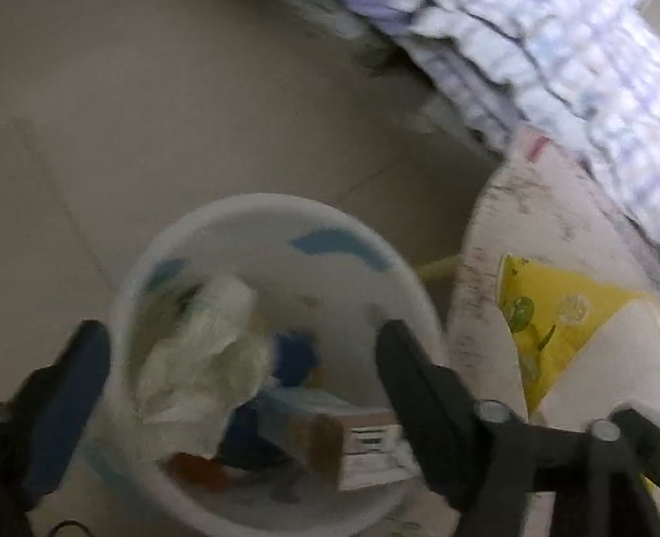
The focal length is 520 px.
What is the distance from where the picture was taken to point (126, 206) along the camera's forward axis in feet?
1.66

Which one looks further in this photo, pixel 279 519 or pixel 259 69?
pixel 259 69

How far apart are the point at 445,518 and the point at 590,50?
1.588 feet

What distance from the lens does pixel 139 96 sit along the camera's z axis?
0.58 metres

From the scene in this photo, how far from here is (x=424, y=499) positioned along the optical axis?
19.7cm

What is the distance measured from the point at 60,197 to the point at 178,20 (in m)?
0.47

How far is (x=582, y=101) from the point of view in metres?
0.39

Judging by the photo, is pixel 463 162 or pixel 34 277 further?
pixel 463 162

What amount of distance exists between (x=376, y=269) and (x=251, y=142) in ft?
1.50

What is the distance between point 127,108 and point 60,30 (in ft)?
0.80

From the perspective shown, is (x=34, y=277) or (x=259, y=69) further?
(x=259, y=69)

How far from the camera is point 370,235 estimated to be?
25.2cm

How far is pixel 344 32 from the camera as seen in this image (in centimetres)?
79.2

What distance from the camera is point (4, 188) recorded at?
430 millimetres

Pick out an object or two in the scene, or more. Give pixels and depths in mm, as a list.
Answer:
- small box (349,441): 183 mm
- crumpled paper wad (203,358): 261 mm

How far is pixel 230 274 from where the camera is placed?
0.29 metres

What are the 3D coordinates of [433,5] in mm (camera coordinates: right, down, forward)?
(137, -301, 428)

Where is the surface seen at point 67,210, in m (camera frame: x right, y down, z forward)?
(-0.330, -0.068, 0.465)
